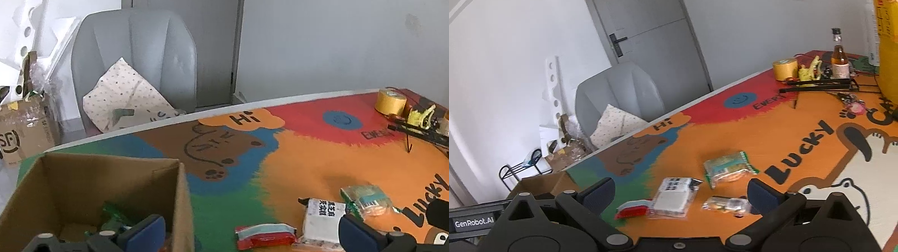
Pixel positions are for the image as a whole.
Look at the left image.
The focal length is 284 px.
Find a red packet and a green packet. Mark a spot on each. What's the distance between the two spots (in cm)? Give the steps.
Red packet: at (265, 236), depth: about 29.4 cm
Green packet: at (364, 200), depth: about 35.1 cm
Difference across the image: about 13.7 cm
Depth difference = 35.1 - 29.4 = 5.7 cm
Distance = sqrt(difference across the image^2 + depth difference^2) = sqrt(13.7^2 + 5.7^2) = 14.8 cm
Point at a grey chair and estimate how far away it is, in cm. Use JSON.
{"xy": [134, 63], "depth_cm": 95.3}
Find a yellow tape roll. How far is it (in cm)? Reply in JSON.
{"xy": [391, 101], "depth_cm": 64.4}
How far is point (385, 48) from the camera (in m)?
1.027
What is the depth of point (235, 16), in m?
1.901
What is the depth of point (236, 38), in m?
2.010
